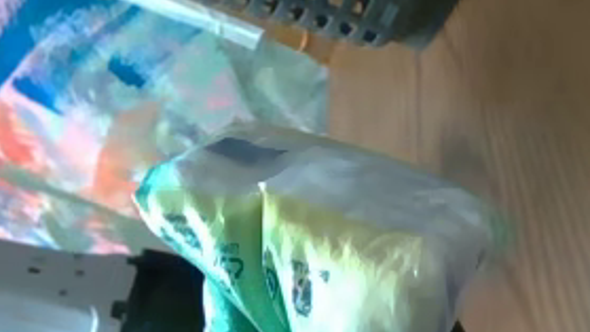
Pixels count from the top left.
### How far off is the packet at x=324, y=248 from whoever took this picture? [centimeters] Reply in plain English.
About 7.9 centimeters.

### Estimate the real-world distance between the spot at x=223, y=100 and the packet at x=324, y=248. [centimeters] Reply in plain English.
It comes to 101.2 centimeters.

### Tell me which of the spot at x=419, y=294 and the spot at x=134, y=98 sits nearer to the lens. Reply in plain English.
The spot at x=419, y=294 is nearer.

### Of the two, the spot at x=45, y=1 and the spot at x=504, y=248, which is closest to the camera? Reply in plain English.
The spot at x=504, y=248 is closer.

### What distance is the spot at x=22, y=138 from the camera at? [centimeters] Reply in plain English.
It's 115.1 centimeters away.

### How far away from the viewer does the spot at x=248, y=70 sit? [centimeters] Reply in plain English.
About 104.3 centimeters.

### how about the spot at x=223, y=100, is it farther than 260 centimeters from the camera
No

